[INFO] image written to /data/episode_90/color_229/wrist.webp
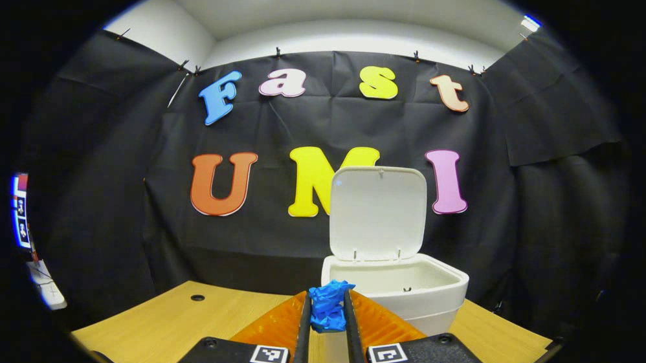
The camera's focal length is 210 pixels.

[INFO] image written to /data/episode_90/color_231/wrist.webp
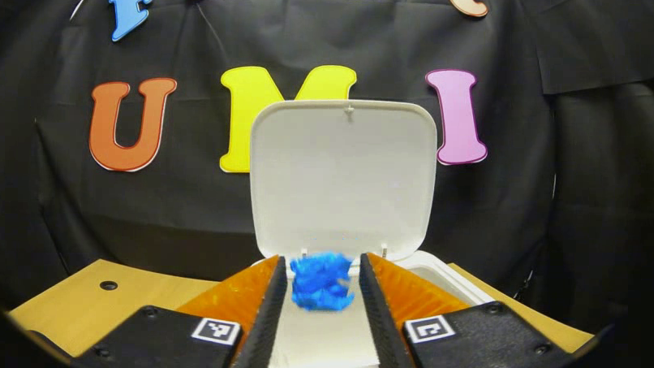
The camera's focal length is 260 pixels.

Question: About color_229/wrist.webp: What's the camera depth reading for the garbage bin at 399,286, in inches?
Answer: ~13.9 inches

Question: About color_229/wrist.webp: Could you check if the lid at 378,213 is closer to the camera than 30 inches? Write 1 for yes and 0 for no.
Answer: 1

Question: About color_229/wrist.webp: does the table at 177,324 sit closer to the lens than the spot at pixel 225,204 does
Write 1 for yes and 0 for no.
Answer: 1

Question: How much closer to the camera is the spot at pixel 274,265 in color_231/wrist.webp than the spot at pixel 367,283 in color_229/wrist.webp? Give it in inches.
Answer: 8.5 inches

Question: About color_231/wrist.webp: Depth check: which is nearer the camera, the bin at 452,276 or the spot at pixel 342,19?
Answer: the bin at 452,276

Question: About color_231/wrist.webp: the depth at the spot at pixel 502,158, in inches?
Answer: ~25.8 inches

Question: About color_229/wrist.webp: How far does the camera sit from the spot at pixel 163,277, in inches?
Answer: ~26.0 inches

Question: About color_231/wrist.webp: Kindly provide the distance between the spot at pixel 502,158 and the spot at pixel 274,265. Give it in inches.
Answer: ~30.4 inches

